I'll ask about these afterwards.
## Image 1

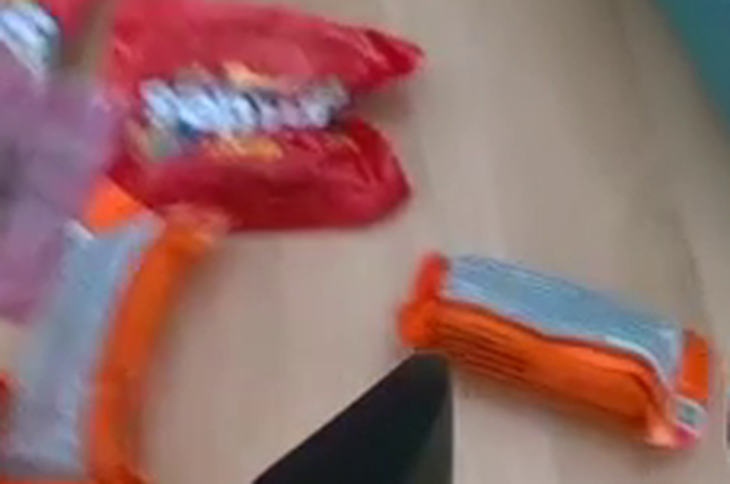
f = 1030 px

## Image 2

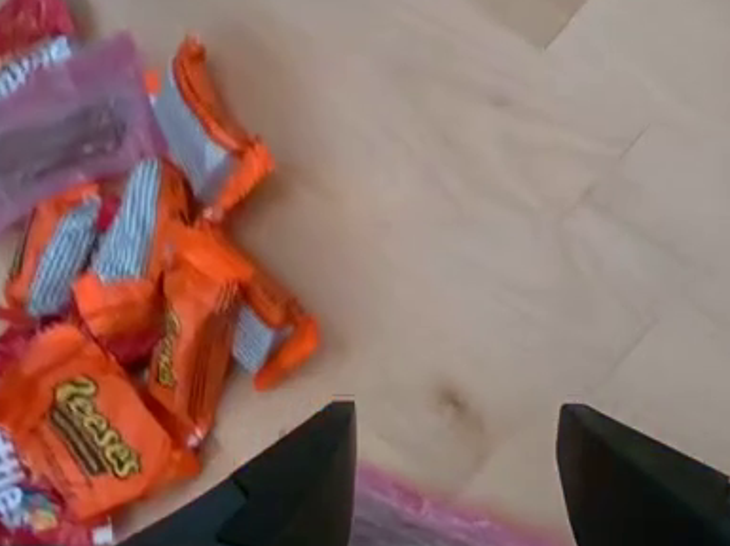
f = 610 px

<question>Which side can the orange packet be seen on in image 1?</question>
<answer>right</answer>
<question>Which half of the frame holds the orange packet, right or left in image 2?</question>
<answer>left</answer>
